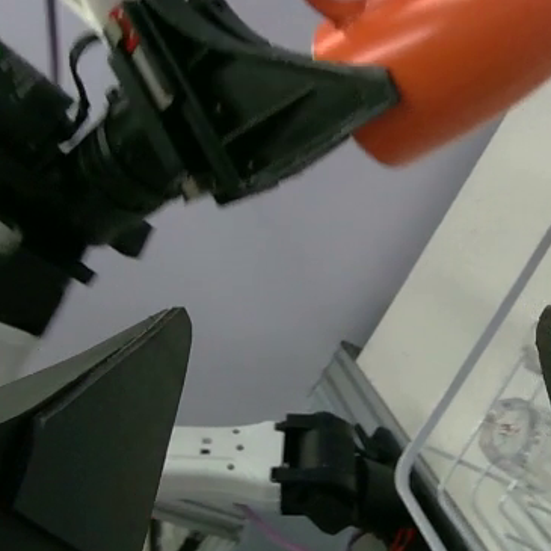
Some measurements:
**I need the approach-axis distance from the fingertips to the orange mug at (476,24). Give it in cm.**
around 13.9 centimetres

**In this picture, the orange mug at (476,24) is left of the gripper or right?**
right

